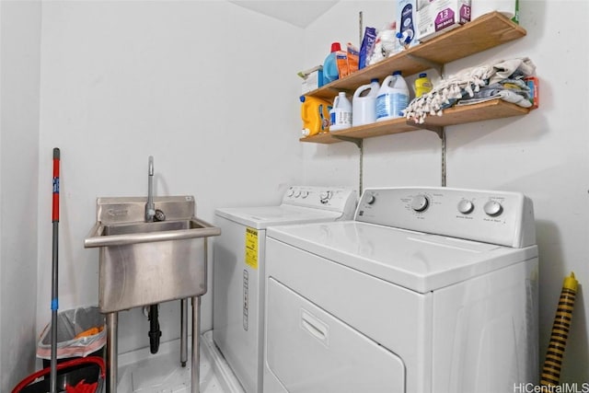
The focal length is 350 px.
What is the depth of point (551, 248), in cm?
139.9
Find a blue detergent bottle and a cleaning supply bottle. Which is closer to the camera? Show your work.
Blue detergent bottle: pixel (331, 64), depth ~ 213.4 cm
Cleaning supply bottle: pixel (392, 98), depth ~ 173.8 cm
Compare the depths: 173.8 < 213.4
Closer to the camera: cleaning supply bottle
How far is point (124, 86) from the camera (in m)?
2.08
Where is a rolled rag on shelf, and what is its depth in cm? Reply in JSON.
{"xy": [476, 88], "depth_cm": 136.9}
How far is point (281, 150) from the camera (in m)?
2.65
